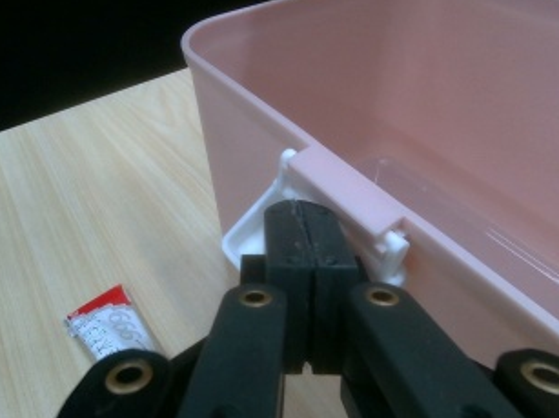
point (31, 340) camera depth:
19.8 centimetres
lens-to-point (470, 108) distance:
23.5 centimetres
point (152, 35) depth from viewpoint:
40.9 centimetres
